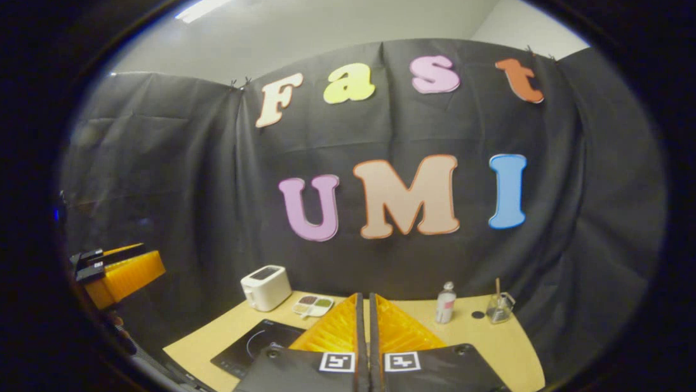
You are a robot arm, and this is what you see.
> Find the distance between the point at (198, 211) and the camera. In cm, please. Digits only.
76.3
> The point at (349, 276): less than 100 centimetres from camera? True or false?
True.
> Going by depth from the camera, is the point at (314, 336) the nearer one relative to the point at (476, 116)? True or false?
True.
> please estimate depth for the point at (239, 247)
In cm, please. Digits only.
92.0
> Distance of the point at (501, 169) from the lens (cm)? Digits only.
54.8
> What is the direct line distance between the point at (239, 247) and the point at (476, 116) (cm)? Digits only.
124.4
> Where along the depth axis is the point at (468, 258), counting from the camera (cm)? Digits only.
62.1
> Quick check: how far is the point at (501, 169) from the point at (314, 336) (cm)? Digits only.
74.2
